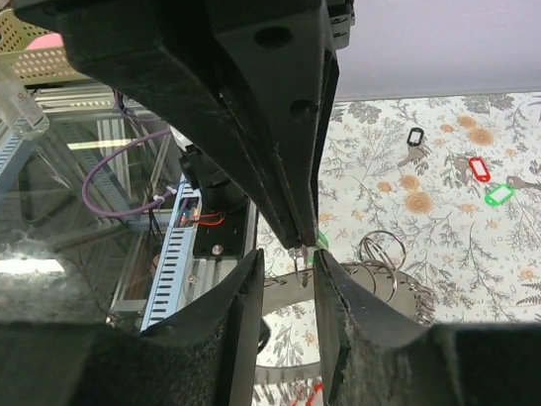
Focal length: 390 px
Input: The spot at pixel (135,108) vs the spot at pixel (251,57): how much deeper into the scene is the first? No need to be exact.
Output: 0.70 m.
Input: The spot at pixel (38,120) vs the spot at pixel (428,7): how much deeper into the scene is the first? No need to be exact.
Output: 0.11 m.
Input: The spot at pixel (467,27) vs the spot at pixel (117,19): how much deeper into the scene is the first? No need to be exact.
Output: 0.58 m.
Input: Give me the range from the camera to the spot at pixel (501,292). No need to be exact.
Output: 0.45 m.
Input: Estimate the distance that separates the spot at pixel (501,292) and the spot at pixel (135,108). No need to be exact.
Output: 0.71 m.
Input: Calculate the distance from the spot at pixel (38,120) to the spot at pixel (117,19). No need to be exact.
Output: 0.80 m.
